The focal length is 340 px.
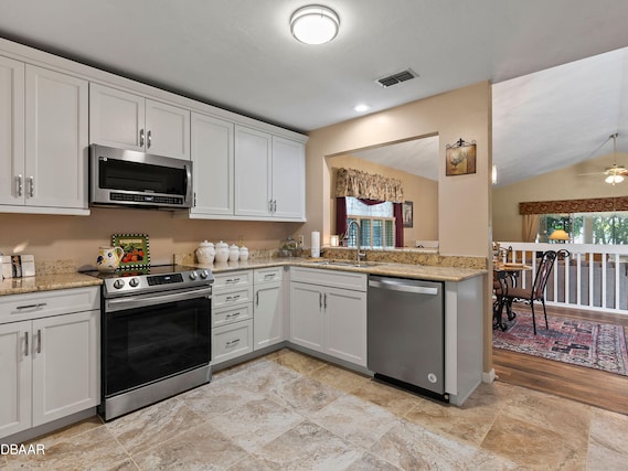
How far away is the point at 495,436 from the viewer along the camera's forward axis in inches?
81.0

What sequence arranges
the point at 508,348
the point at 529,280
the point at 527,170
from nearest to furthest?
the point at 508,348 → the point at 529,280 → the point at 527,170

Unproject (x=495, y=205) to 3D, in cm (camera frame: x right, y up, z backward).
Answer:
(546, 90, -1034)

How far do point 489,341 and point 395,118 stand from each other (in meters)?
2.21

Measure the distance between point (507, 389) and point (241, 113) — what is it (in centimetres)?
349

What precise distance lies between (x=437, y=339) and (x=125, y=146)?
8.99 ft

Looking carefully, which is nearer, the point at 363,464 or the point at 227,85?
the point at 363,464

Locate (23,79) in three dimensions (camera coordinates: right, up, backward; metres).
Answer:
(-1.86, 1.00, -2.15)

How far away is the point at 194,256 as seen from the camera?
3.41m

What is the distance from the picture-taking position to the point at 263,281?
10.8 feet

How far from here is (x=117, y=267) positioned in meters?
2.64

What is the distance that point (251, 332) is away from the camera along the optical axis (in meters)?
3.18

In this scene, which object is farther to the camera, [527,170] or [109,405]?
[527,170]

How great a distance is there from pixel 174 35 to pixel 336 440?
2.69 m

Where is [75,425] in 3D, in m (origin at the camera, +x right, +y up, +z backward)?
(-1.51, -1.20, -2.14)

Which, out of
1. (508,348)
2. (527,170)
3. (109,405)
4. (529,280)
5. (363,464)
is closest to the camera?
(363,464)

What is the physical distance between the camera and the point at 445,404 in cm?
244

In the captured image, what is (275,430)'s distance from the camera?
2102 mm

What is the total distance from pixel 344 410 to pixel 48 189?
251cm

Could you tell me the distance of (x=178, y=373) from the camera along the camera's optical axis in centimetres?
254

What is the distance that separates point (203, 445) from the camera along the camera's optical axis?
1955 mm

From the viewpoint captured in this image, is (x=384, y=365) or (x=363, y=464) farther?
(x=384, y=365)

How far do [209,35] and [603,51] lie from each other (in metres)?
2.67
